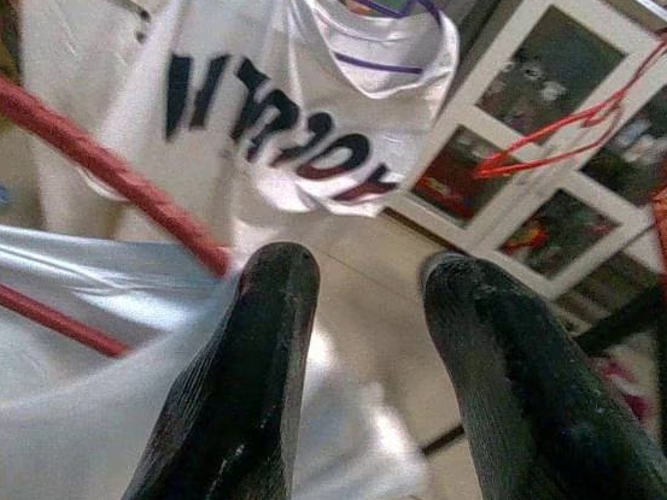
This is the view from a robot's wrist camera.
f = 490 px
The surface at column 245, row 195 appears at a camera distance of 23.0 inches.
The range from the camera to the surface at column 339, row 40 is 18.6 inches.
Along the camera's viewing axis, the surface at column 279, row 221 is 24.9 inches out.
The distance from the camera to the surface at column 434, row 66 is 19.7 inches.
